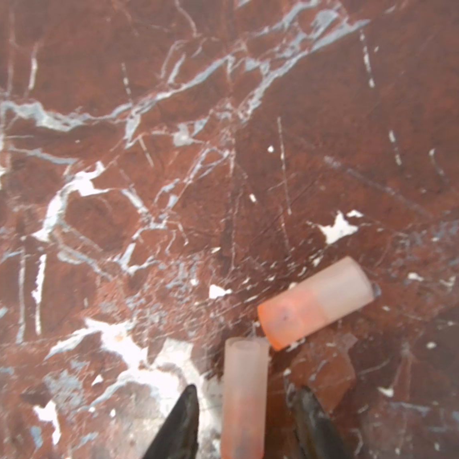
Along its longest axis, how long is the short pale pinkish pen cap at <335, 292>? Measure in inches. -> Around 1.5 inches long.
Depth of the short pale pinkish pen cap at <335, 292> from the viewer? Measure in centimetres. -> Approximately 9.0 centimetres.
